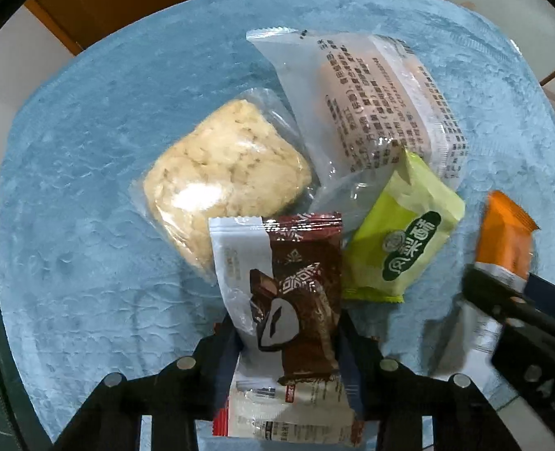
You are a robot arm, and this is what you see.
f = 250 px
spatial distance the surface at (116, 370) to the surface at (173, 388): 64mm
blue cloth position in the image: (79, 220)
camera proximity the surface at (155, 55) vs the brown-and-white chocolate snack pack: the brown-and-white chocolate snack pack
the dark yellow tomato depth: no dark yellow tomato in this image
